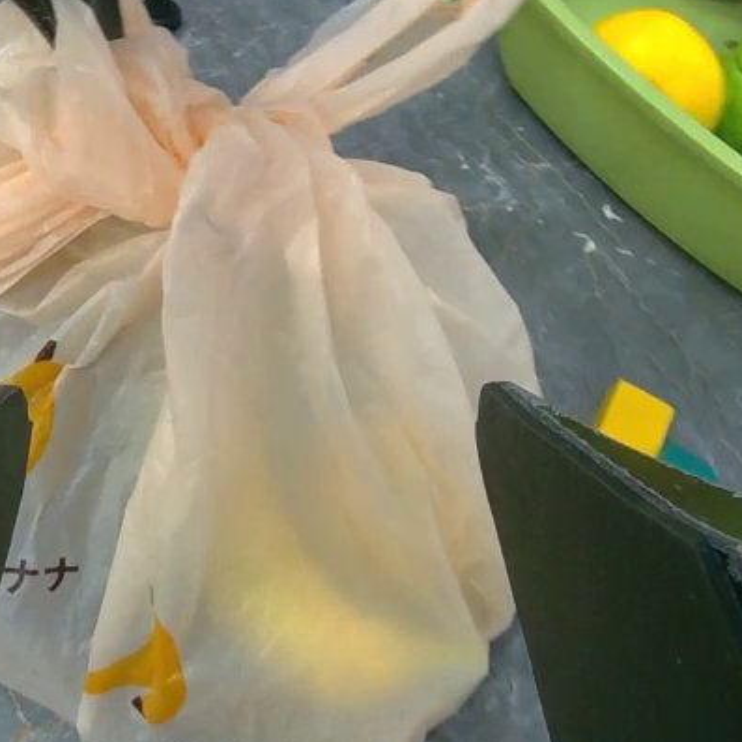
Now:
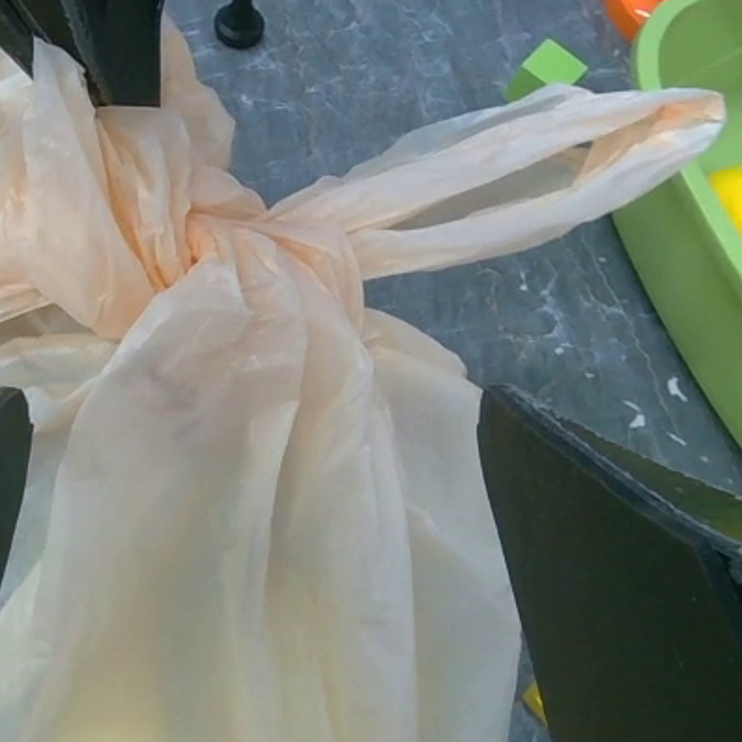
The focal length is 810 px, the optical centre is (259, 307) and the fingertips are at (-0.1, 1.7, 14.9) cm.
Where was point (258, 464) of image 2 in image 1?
[303, 279]
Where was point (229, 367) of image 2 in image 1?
[259, 204]
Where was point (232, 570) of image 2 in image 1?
[310, 375]
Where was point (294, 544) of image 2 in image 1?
[345, 336]
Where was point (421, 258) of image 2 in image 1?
[364, 104]
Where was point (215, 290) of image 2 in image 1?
[234, 141]
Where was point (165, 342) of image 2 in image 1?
[210, 190]
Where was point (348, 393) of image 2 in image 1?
[351, 201]
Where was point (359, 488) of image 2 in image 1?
[380, 270]
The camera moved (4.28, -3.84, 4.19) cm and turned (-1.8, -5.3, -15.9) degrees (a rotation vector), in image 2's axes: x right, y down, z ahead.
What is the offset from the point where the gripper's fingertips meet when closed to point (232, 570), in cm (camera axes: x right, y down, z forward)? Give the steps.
Same point in image 1: (310, 375)
Lens distortion: small
With the camera's turn undone = (310, 375) rotated by (1.8, 5.3, 15.9) degrees = (367, 372)
Parallax in y = 372 - 570 = -198 px
Pixels from centre = 372 - 307 = 65 px
Depth = (focal length * move down - pixels from centre * move ahead) / parallax = (810 * (-3.84) - 65 * 4.19) / (-198) = (-3110.4 - 272.35) / (-198) = -3382.75 / (-198) = 17.1 cm
Right of the camera = (x - centre x) * depth / focal length = (232 - 259) * 17.1 / 810 = -0.6 cm
Down from the camera = (y - centre y) * depth / focal length = (570 - 307) * 17.1 / 810 = 5.6 cm
Offset = (right, down, depth) - fingertips = (-0.6, 5.6, 17.1) - (-0.1, 1.7, 14.9) = (-0.5, 3.9, 2.2) cm
Is that point where the fingertips would close? no
